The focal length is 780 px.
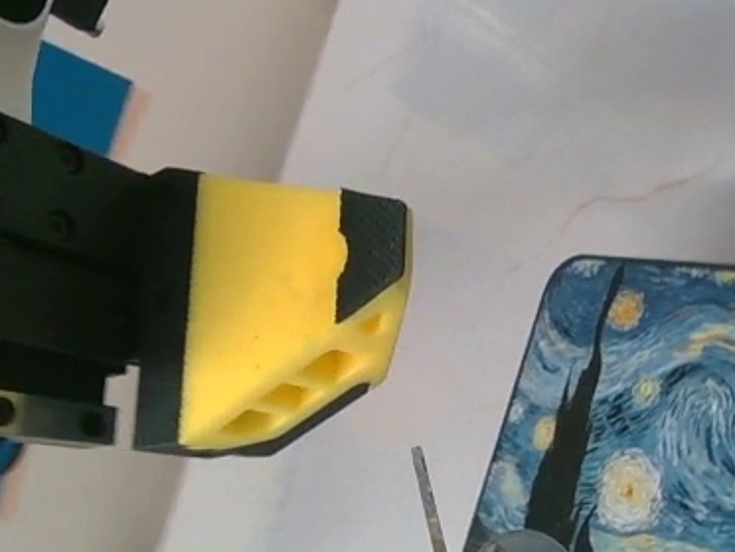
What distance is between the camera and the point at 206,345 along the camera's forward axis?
0.16m

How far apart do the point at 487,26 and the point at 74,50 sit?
0.40 m

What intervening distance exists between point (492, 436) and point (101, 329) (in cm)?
24.2

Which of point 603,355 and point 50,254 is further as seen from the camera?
point 603,355

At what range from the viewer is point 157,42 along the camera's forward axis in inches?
30.02

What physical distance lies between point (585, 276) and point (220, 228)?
0.13m

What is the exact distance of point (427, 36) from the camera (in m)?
0.58

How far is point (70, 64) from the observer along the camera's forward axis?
72.7 cm

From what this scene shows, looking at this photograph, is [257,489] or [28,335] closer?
[28,335]

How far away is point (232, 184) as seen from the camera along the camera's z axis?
0.16m

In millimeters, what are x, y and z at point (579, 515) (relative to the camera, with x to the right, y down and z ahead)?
(62, 70, 218)

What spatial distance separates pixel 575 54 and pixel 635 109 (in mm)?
70

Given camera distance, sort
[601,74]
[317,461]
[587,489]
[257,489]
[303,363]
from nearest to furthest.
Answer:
[303,363] → [587,489] → [601,74] → [317,461] → [257,489]

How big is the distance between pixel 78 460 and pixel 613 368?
2.071 ft

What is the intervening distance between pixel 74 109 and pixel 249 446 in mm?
639

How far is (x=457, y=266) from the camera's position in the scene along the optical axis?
448mm

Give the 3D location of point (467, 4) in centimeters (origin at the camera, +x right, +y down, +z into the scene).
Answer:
(6.9, -18.4, 54.5)

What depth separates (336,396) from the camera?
15.3 centimetres

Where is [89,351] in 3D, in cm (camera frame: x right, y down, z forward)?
(-5.8, 1.6, 17.0)

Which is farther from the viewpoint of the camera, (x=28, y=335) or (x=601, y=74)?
(x=601, y=74)

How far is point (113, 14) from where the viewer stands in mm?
743

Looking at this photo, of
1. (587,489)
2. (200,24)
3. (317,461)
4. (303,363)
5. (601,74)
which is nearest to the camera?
(303,363)

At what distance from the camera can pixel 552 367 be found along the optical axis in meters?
0.25
